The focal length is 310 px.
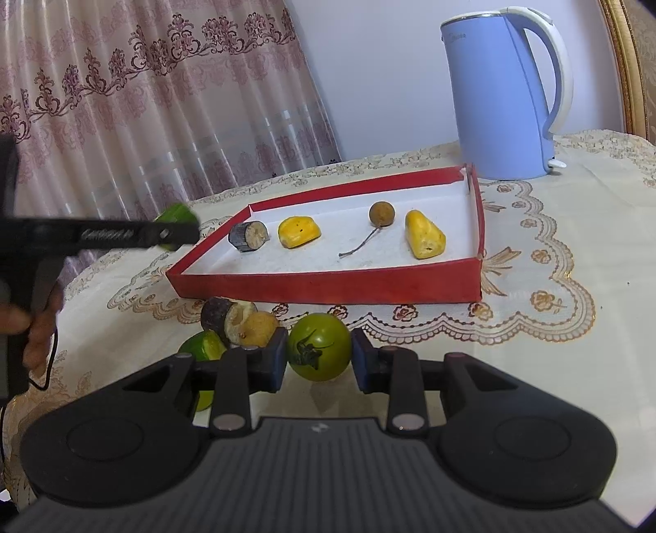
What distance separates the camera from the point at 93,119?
75.2cm

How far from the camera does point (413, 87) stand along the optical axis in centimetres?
96.2

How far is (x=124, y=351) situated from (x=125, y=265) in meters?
0.355

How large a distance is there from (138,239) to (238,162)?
3.489 feet

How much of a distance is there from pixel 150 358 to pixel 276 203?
10.82 inches

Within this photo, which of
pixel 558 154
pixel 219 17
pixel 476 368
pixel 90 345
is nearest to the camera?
pixel 476 368

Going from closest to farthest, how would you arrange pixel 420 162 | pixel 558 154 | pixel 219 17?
pixel 558 154 → pixel 420 162 → pixel 219 17

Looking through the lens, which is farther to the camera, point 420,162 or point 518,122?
point 420,162

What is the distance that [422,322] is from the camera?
0.624ft

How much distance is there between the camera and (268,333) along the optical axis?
0.194m

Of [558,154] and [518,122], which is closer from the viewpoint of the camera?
[518,122]

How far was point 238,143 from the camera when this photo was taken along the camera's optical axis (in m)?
1.128

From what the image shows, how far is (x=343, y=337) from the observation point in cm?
12.7

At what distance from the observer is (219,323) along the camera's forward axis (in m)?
0.214

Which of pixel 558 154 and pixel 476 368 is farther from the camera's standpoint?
pixel 558 154

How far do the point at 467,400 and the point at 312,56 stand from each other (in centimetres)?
148.6

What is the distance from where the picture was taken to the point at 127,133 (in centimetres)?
90.0

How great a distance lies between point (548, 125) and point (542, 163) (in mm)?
55

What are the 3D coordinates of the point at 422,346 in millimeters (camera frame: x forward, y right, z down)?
(173, 63, 52)

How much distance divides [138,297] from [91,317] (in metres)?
0.109

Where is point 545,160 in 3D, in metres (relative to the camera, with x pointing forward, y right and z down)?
(0.306, 0.298, -0.132)

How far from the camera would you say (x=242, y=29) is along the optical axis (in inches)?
41.03

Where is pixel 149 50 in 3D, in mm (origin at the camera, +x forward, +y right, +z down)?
(826, -653, -807)
